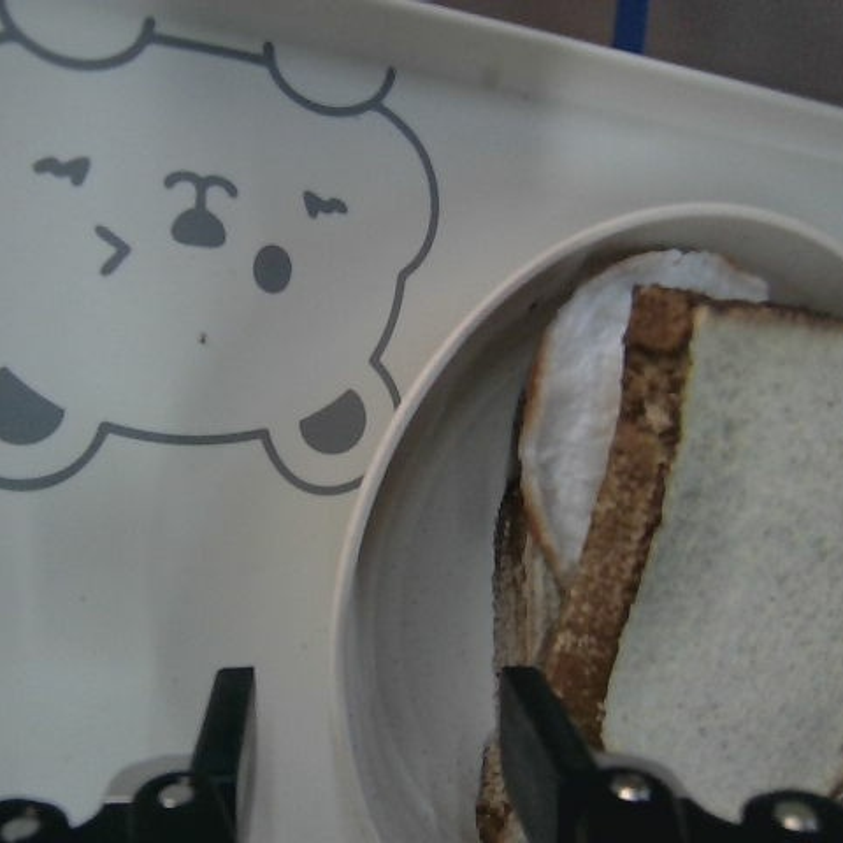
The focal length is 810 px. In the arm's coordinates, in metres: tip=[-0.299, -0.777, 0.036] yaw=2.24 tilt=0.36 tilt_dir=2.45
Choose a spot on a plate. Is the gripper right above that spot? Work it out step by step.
Plate: at (415, 615)
Going straight down, the gripper lands at: (310, 658)
Gap right in the image: about 0.028 m
Gap up in the image: about 0.007 m
Image right, in the arm's axes = (cos(yaw), sin(yaw)) = (cos(2.24), sin(2.24)) = (-0.620, 0.784)
Image up, in the arm's axes = (-sin(yaw), cos(yaw)) = (-0.784, -0.620)
Move = gap right * image right + gap up * image up = 0.028 * (-0.620, 0.784) + 0.007 * (-0.784, -0.620) = (-0.023, 0.018) m
New position = tip + move = (-0.299, -0.777) + (-0.023, 0.018) = (-0.322, -0.759) m
Length of the move = sqrt((-0.023)^2 + 0.018^2) = 0.029 m
Lined up (within 0.02 m)? 0.029 >= 0.02, so no
